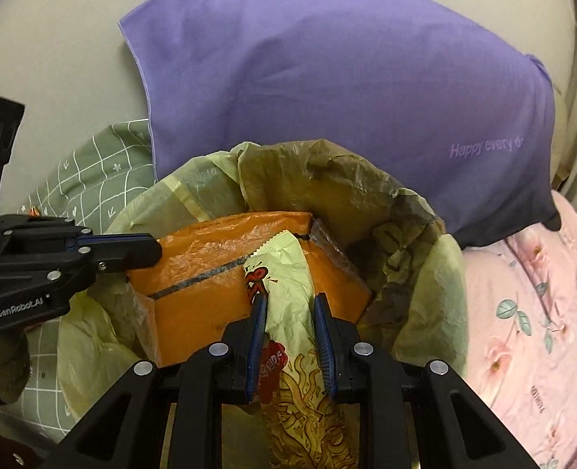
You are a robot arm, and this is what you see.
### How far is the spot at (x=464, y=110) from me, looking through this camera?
Roughly 11.8 inches.

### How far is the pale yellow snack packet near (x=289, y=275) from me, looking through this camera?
Roughly 4.9 inches.

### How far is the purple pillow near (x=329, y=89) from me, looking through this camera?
Roughly 9.4 inches.

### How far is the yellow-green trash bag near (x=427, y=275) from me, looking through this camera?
Roughly 3.8 inches.

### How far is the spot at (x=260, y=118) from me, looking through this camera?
Roughly 9.5 inches.

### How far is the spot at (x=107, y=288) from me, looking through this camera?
Roughly 4.9 inches.

